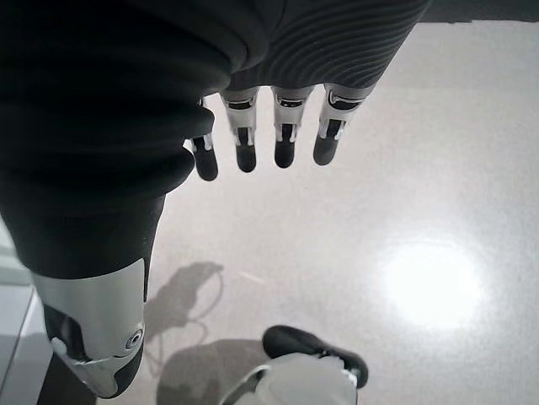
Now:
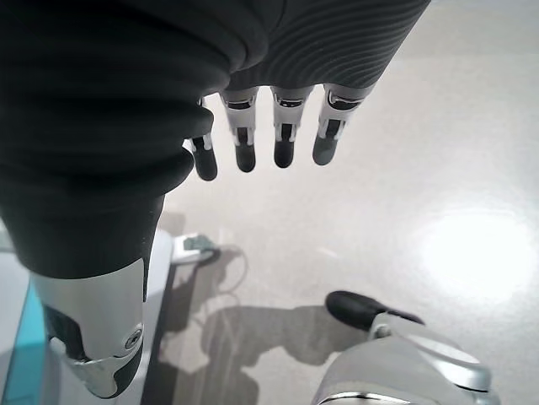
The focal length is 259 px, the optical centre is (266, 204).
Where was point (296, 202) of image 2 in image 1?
[237, 224]
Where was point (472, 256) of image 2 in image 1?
[415, 289]
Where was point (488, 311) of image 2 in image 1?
[430, 350]
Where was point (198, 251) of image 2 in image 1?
hidden
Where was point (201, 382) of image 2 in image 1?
out of view
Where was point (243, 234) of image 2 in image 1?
[177, 258]
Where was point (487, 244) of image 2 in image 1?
[428, 276]
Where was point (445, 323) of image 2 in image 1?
[387, 363]
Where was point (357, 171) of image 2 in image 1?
[302, 194]
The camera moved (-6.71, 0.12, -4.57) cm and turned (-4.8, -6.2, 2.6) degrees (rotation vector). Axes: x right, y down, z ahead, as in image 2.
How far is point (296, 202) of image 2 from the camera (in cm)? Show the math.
In image 1: (237, 224)
Lens distortion: small
Without the rotation = (237, 224) rotated by (4.8, 6.2, -2.6) degrees = (266, 203)
Parallax in x = 266 - 296 = -30 px
Pixels from centre = 266 - 266 = 0 px
Depth = (focal length × move right - pixels from centre × move ahead) / parallax = (259 × (-6.71) - 0 × (-4.57)) / (-30) = (-1737.89 - 0) / (-30) = -1737.89 / (-30) = 57.9 cm
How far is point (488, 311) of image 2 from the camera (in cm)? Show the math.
In image 1: (430, 350)
Lens distortion: small
Without the rotation = (430, 350) rotated by (4.8, 6.2, -2.6) degrees = (470, 324)
Parallax in x = 470 - 488 = -18 px
Pixels from centre = 470 - 266 = 204 px
Depth = (focal length × move right - pixels from centre × move ahead) / parallax = (259 × (-6.71) - 204 × (-4.57)) / (-18) = (-1737.89 - (-932.28)) / (-18) = -805.61 / (-18) = 44.8 cm
